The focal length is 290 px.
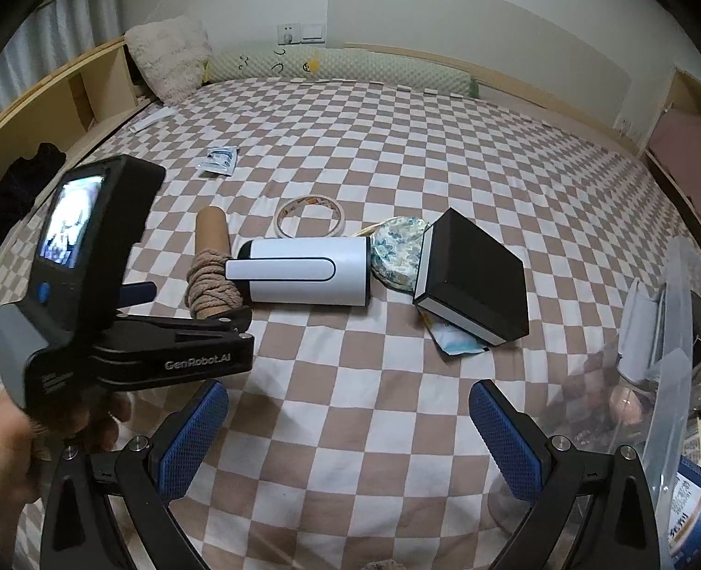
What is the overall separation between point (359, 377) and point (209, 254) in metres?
0.188

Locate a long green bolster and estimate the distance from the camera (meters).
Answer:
(347, 69), 0.672 meters

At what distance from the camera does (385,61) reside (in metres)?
0.656

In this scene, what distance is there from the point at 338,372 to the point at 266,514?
14.1 centimetres

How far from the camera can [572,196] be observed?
1.407 feet

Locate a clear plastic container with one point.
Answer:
(671, 351)

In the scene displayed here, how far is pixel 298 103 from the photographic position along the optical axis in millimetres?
586

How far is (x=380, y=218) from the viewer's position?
13.91 inches

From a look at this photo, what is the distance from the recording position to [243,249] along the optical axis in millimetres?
256

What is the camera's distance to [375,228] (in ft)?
1.097

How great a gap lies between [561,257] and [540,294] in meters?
0.096

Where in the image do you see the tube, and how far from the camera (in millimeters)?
(210, 228), 294 millimeters

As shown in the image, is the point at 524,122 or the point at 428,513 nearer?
the point at 428,513

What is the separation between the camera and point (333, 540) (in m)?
0.154

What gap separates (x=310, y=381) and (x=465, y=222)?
20.7 cm

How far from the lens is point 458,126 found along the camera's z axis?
0.549 m

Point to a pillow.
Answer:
[169,58]

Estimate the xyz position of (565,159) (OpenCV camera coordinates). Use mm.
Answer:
(543, -327, 522)

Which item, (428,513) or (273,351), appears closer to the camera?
(428,513)

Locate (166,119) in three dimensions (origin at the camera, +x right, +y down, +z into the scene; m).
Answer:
(-0.487, -0.449, 0.549)
